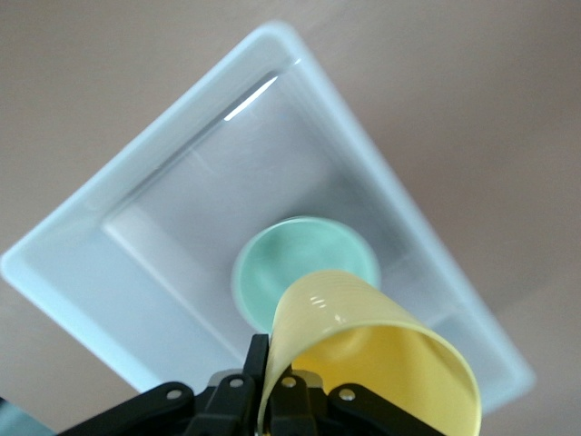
Q1. What is the depth value of the surface at (483, 176) in cm? Roughly is fine. Number only.
A1. 32

Q2. Estimate the camera's range to the surface at (377, 360). (in cm) Roughly is fine. Number only.
A2. 19

Q3. Which object has the greater depth, the surface at (545, 210) or the surface at (552, 351)?
A3. surface at (552, 351)

Q4. Estimate the distance between the camera and the surface at (132, 312). (in cm) Roughly is fine. Number only.
A4. 31

Q5. Between the surface at (552, 351) and the surface at (224, 247), what's the distance in cm? Roughly is fine. Number only.
A5. 37

Q6. Where along the depth axis is the surface at (14, 254), counting from the camera in cm? Roughly is fine. Number only.
A6. 24

Q7. The surface at (224, 247): more than 20 cm from the lens or not? Yes or no?
A7. yes

